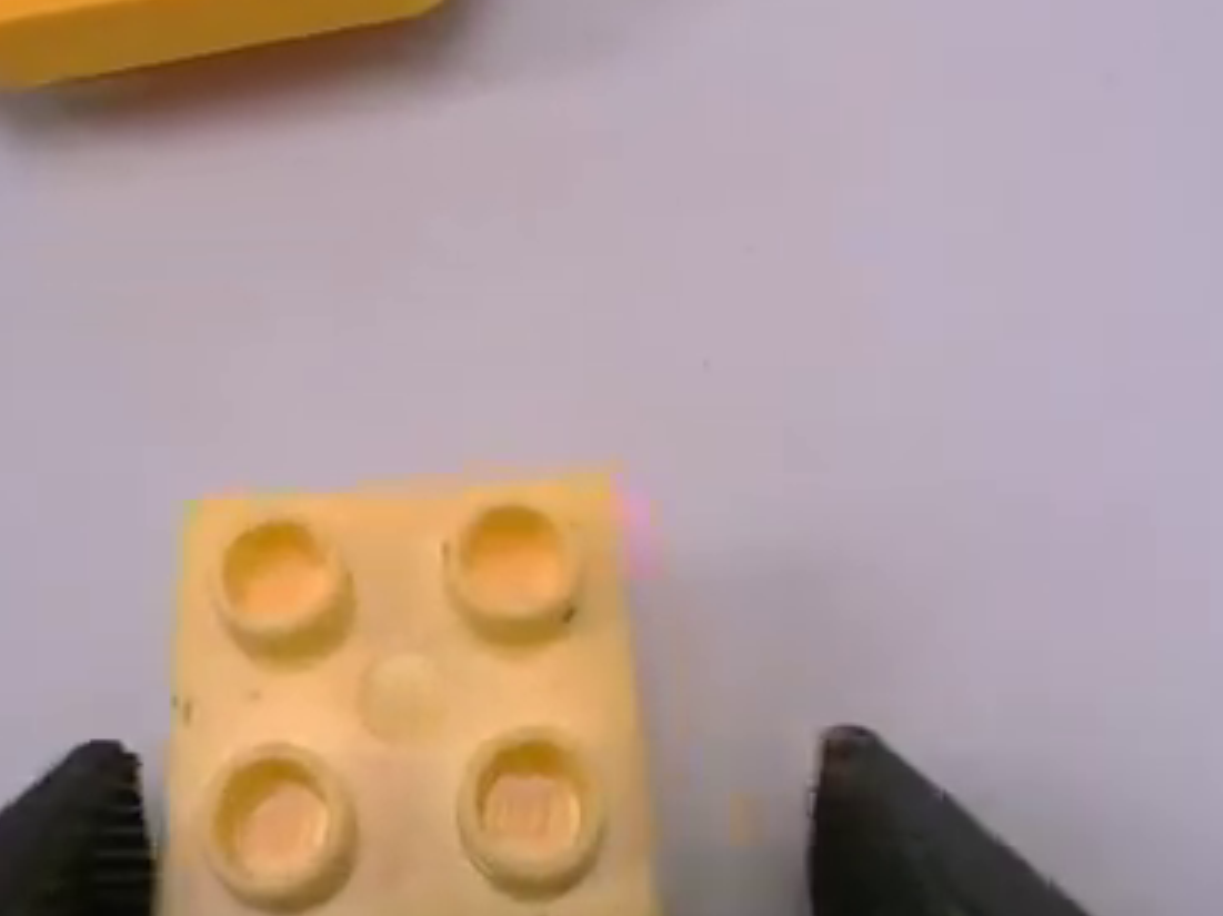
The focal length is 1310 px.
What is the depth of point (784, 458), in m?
0.119
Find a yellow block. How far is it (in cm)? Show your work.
Location: (408, 887)
Edge pixels: (168, 796), (644, 796)
Size in the image = 644 − 168 = 476 px
Actual size ≈ 3.1 cm
Distance from the camera = focal length × actual size ÷ size in the image = 1310 × 3.1 ÷ 476 = 8.5 cm
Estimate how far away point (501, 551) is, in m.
0.093
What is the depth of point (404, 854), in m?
0.082
